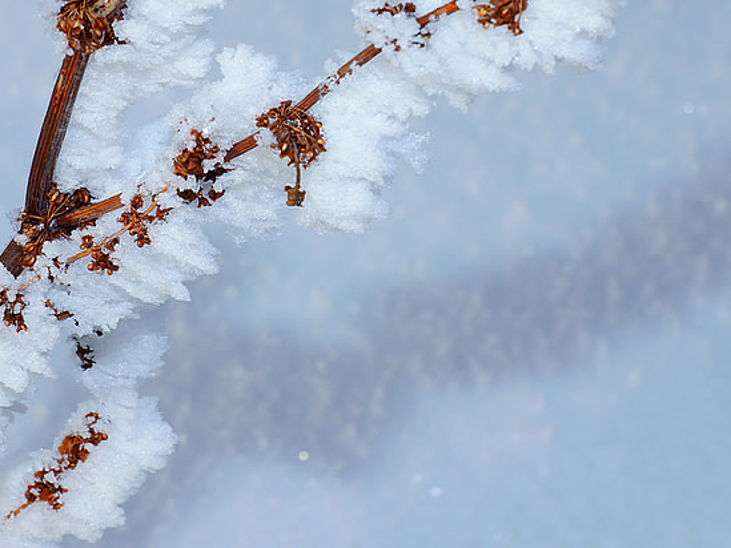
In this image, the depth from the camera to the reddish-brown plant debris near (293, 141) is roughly 19.2 cm.
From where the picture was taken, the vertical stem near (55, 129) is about 20.2 cm away.
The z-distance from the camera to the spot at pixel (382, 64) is 19.6 cm.
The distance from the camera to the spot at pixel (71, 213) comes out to 20.4 cm.
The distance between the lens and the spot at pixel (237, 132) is 19.6 cm.
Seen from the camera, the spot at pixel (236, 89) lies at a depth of 19.6 cm.
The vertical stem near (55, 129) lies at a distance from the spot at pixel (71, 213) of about 1.0 cm.
